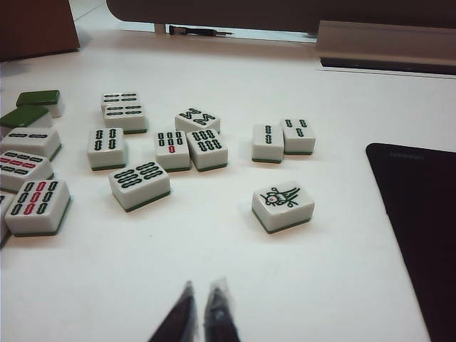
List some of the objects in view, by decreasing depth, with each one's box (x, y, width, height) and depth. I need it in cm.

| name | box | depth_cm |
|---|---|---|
| black screwdriver | [169, 25, 64, 11] | 70.7 |
| brown box | [0, 0, 80, 61] | 53.8 |
| white mahjong tile | [100, 92, 39, 19] | 41.0 |
| green mahjong tile | [16, 90, 44, 17] | 40.6 |
| white mahjong tile | [103, 103, 44, 31] | 37.3 |
| white mahjong tile | [175, 108, 45, 25] | 37.3 |
| green mahjong tile | [0, 105, 48, 23] | 36.7 |
| white mahjong tile | [280, 119, 36, 36] | 35.2 |
| white mahjong tile | [252, 125, 32, 38] | 34.5 |
| white mahjong tile | [1, 128, 60, 32] | 32.8 |
| white mahjong tile | [155, 130, 35, 42] | 32.3 |
| black tablet | [366, 143, 90, 199] | 32.3 |
| white mahjong tile | [187, 129, 41, 43] | 32.3 |
| white mahjong tile | [87, 128, 39, 42] | 32.3 |
| white mahjong tile | [0, 150, 53, 42] | 29.2 |
| white mahjong tile | [109, 162, 61, 50] | 27.6 |
| white mahjong tile | [252, 181, 62, 53] | 26.7 |
| white mahjong tile | [0, 192, 15, 51] | 26.1 |
| white mahjong tile | [5, 180, 66, 57] | 25.3 |

